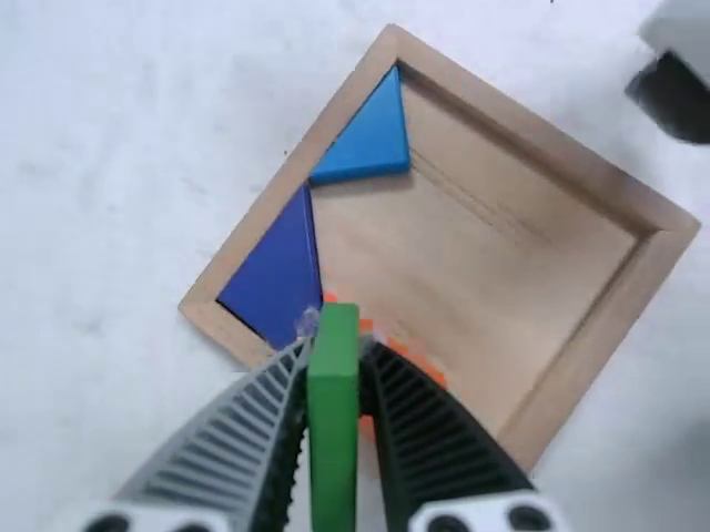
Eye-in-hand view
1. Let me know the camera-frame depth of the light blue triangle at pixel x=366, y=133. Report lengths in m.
About 0.175 m.
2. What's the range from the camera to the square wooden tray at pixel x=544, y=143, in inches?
6.6 in or so.
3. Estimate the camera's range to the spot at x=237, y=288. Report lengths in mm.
About 174 mm from the camera.
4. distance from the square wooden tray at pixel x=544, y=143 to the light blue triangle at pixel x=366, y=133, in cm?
I'd say 6.0 cm.
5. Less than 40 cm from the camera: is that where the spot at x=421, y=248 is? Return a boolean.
true
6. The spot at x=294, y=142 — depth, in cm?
Its depth is about 18.9 cm.
